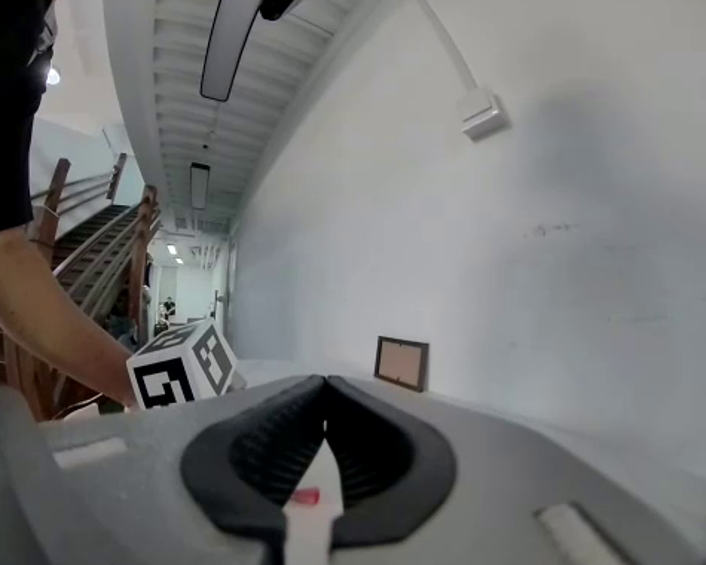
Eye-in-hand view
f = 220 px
In the real scene, the spot at [512, 295] and the spot at [196, 243] are separated by 5.36 m, point to point.
In the real scene, the spot at [122, 253] and the spot at [177, 278] are separated by 2.89 m, point to point.
In the real scene, the spot at [393, 326] and the spot at [451, 376] are separated by 0.21 m, point to point.
Measured from the camera, the farther of the spot at [177, 278] and the spot at [393, 326] is the spot at [177, 278].
